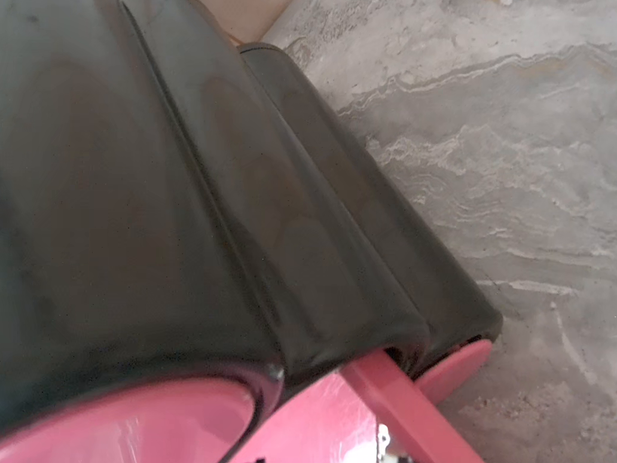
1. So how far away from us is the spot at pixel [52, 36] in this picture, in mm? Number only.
108
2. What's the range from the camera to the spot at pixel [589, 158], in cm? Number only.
15.5
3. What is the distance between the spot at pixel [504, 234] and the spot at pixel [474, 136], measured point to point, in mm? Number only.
48
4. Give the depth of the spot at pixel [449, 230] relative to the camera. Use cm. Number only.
19.5
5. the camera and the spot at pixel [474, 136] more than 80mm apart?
yes
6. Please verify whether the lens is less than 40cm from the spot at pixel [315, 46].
yes
